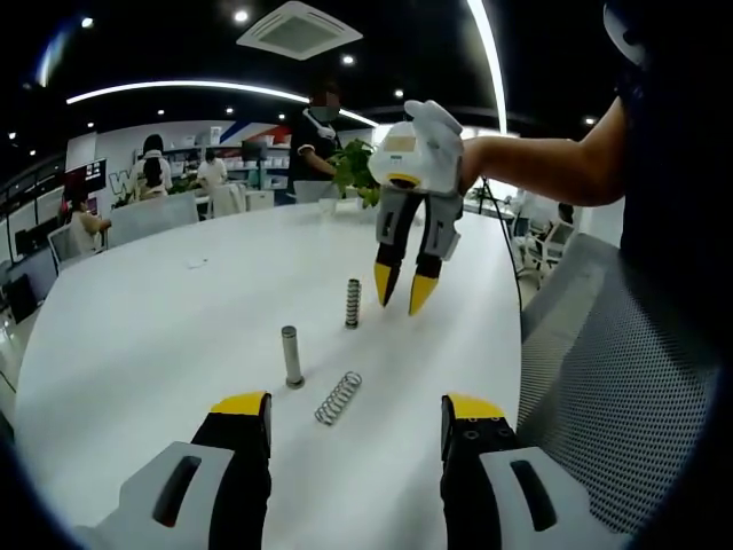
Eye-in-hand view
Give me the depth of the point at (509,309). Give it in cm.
Around 34.7 cm.
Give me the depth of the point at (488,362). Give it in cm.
Around 23.5 cm.
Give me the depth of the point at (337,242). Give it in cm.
Around 61.6 cm.
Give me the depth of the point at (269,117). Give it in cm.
Around 368.2 cm.
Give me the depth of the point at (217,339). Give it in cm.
Around 23.2 cm.
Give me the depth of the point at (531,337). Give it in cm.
Around 29.4 cm.
